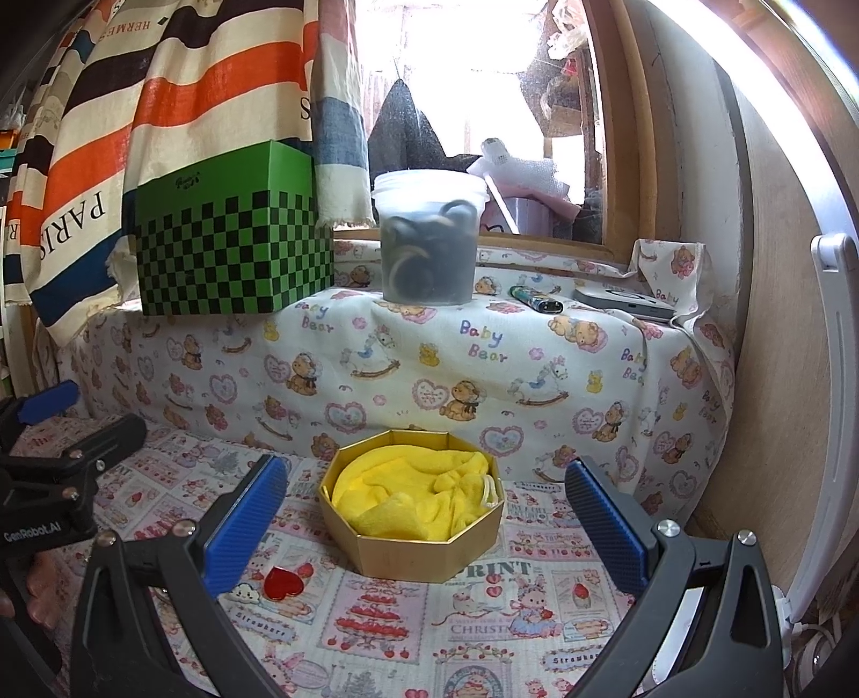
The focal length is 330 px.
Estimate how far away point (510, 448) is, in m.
0.262
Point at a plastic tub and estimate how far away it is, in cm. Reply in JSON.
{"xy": [430, 211], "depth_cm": 22.0}
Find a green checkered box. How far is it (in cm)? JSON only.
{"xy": [228, 238], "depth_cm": 20.1}
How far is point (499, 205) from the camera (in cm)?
38.4
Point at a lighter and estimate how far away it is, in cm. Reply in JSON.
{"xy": [544, 304], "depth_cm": 23.9}
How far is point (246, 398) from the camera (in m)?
0.274
